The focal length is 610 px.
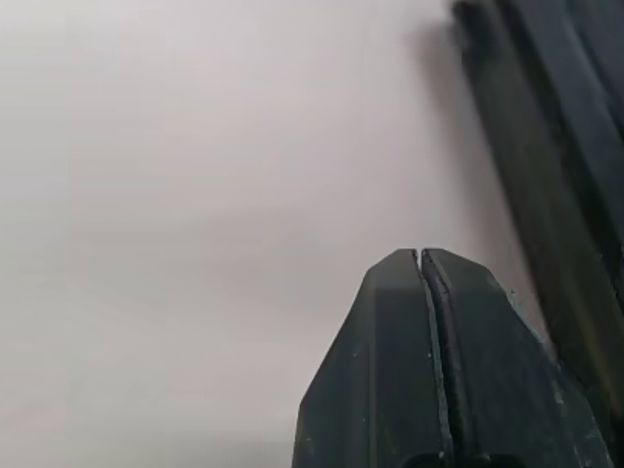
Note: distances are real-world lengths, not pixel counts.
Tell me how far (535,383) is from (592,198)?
79 millimetres

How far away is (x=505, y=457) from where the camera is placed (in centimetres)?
5.5

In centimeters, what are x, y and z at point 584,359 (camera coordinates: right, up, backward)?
(5.5, -2.6, -12.2)

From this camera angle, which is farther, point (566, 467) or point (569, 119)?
point (569, 119)

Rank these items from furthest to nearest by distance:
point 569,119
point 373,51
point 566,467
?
point 373,51 → point 569,119 → point 566,467

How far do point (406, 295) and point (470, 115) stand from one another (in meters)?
0.122

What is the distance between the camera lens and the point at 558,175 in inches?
5.39

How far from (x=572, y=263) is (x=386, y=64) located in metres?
0.090

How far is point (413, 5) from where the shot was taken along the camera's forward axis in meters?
0.208

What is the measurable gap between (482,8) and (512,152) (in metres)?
0.052

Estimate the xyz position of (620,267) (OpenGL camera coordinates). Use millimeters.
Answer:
(61, -7, -117)

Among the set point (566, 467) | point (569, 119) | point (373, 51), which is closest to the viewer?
point (566, 467)

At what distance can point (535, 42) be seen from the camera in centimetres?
15.9

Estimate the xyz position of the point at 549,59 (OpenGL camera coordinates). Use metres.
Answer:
(0.061, 0.045, -0.154)

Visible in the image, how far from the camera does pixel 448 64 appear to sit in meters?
0.194

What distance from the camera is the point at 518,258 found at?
15.1 cm

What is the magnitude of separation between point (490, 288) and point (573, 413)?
1.9 cm

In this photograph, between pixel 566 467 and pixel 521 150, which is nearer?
pixel 566 467

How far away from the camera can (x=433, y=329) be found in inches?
2.66

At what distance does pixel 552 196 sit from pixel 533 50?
0.045 metres

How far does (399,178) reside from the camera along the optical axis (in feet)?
0.530

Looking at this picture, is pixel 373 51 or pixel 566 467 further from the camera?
pixel 373 51

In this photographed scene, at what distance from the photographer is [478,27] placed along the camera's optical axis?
0.598 feet
